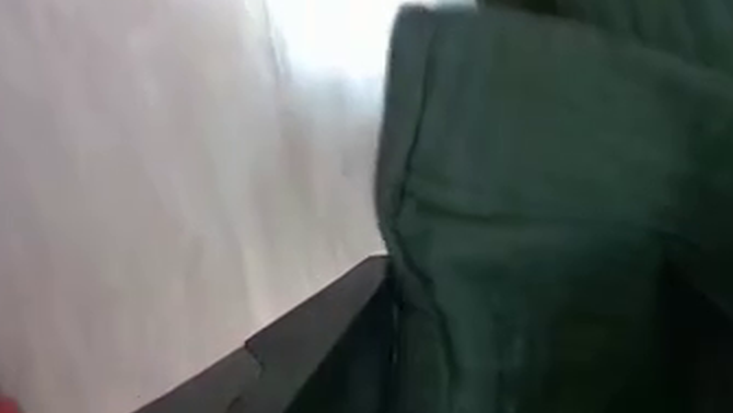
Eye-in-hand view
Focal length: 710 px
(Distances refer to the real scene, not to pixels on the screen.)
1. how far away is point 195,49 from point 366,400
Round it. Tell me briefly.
It comes to 3 inches.
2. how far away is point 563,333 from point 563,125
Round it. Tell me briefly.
It comes to 1 inch.
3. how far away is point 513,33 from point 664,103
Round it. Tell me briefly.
It comes to 1 inch.
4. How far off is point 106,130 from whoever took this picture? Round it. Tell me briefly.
5 inches, roughly.
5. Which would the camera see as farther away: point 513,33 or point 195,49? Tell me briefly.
Probably point 195,49.
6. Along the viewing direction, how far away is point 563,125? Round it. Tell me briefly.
Roughly 4 inches from the viewpoint.
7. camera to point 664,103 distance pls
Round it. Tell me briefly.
About 4 inches from the camera.
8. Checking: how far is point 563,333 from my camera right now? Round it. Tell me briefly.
Point 563,333 sits about 4 inches away.
